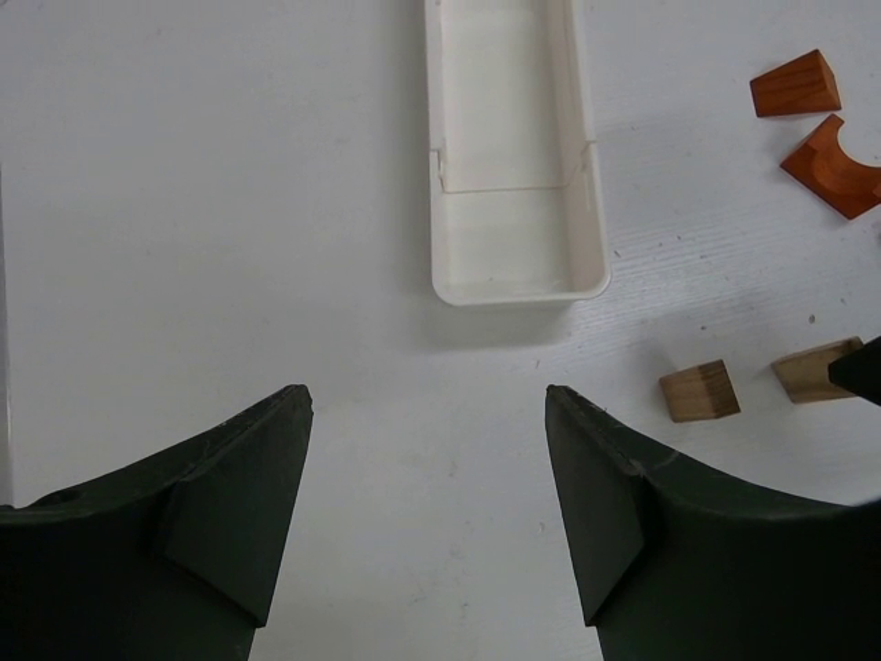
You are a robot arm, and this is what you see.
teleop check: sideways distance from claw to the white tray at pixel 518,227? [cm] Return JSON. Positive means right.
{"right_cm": 5.6}

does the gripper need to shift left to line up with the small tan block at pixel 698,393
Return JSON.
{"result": false}

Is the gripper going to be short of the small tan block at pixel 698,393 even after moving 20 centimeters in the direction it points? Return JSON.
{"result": false}

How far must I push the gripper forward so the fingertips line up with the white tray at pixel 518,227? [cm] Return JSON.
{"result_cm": 20.5}

